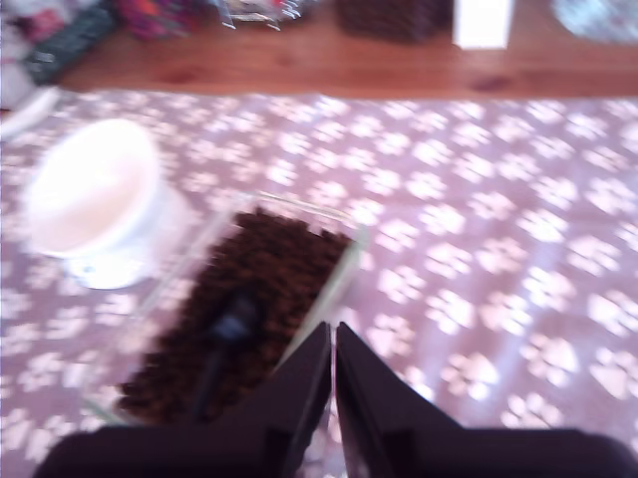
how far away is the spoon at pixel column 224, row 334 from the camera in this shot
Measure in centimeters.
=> Depth: 27.9 cm.
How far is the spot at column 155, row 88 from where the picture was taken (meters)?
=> It's about 0.620 m away.
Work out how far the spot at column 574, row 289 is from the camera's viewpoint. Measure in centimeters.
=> It's about 31.5 cm away.
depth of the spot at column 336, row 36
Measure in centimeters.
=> Roughly 62.0 cm from the viewpoint.
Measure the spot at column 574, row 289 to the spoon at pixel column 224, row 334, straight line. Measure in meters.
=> I'd say 0.239 m.
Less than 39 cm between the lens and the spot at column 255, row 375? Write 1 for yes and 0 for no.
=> 1
